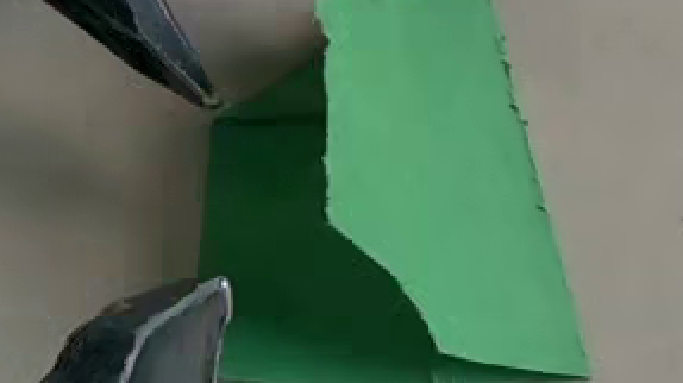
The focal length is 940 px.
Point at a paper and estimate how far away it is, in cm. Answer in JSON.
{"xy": [377, 231], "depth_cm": 16.7}
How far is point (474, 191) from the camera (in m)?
0.20
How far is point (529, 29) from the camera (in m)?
0.24
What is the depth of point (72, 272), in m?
0.20
